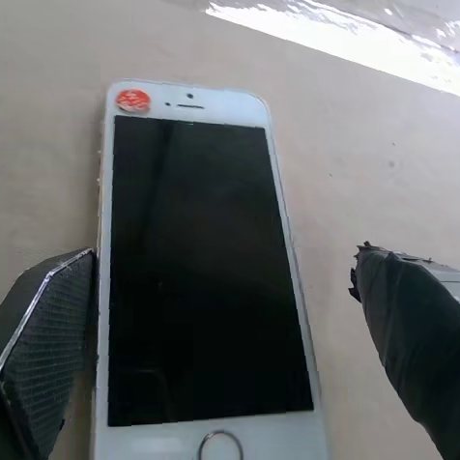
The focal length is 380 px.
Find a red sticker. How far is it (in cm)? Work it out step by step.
Location: (129, 100)
Edges: (116, 101), (150, 101)
Size in pixels = 150 - 116 = 34 px
Real size ≈ 1.1 cm
Depth = focal length * real size / size in pixels = 380 * 1.1 / 34 = 12.3 cm
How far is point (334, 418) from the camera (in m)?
0.099
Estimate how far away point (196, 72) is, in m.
0.146
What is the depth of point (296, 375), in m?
0.098
